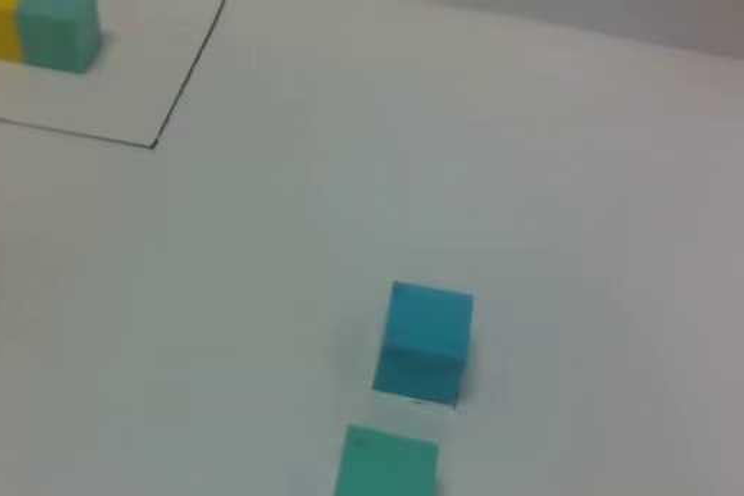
Would sliding the blue block at pixel (x=428, y=325) a little leftward in the image bring it nearer to the teal-green block at pixel (x=59, y=29)? Return JSON.
=> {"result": "yes"}
Sweeping your gaze up the frame from its lower edge, which would you notice first, the teal-green block at pixel (x=59, y=29) or the blue block at pixel (x=428, y=325)? Return JSON.
=> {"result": "the blue block"}
Moving sideways, through which edge could the teal-green block at pixel (x=59, y=29) leave the frame only after the longer trip: left or right? Return JSON.
=> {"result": "right"}
